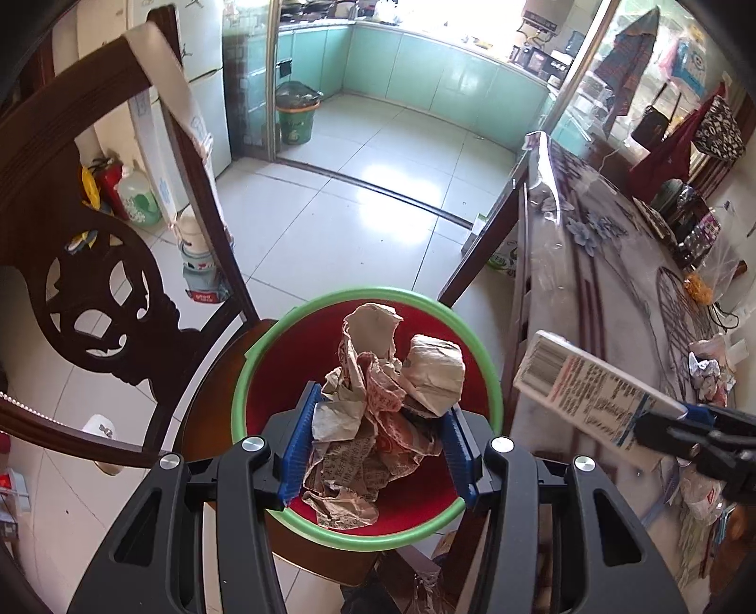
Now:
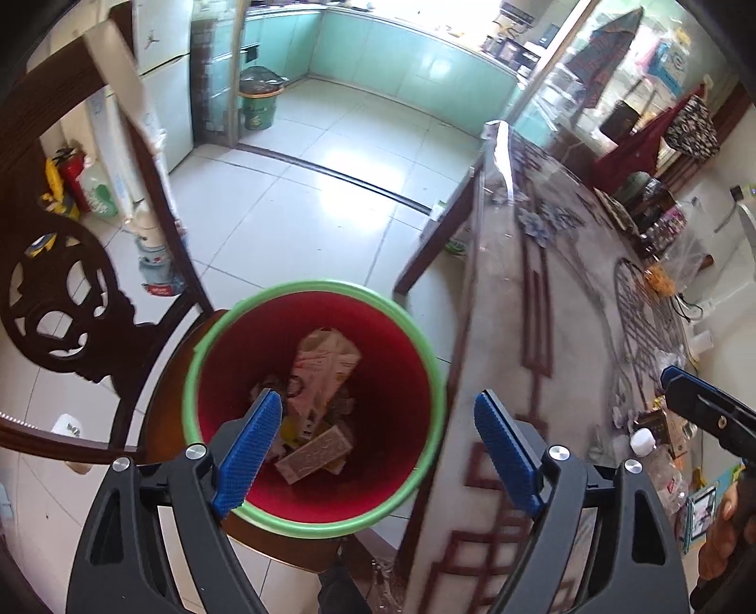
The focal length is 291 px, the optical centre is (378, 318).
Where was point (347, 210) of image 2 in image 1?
[388, 224]
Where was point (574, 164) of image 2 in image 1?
[611, 173]
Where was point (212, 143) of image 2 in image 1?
[251, 157]
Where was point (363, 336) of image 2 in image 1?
hidden
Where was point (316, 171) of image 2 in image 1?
[356, 185]
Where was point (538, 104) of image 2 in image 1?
[571, 114]
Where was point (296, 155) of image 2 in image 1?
[335, 169]
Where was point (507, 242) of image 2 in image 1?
[558, 251]
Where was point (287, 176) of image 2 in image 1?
[327, 190]
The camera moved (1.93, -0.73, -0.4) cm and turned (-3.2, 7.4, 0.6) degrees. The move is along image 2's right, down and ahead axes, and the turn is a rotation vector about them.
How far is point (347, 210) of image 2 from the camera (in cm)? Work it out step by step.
Match in image 1: (388, 224)
Lens distortion: small
With the camera's turn undone = (388, 224) rotated by (3.2, -7.4, -0.6) degrees = (349, 205)
Shift in y = 205 - 210 = -5 px, too small to triangulate
Depth ≈ 125.2 cm
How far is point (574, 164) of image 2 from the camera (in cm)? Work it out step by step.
Match in image 1: (611, 173)
Lens distortion: too large to triangulate
Depth ≈ 86.6 cm
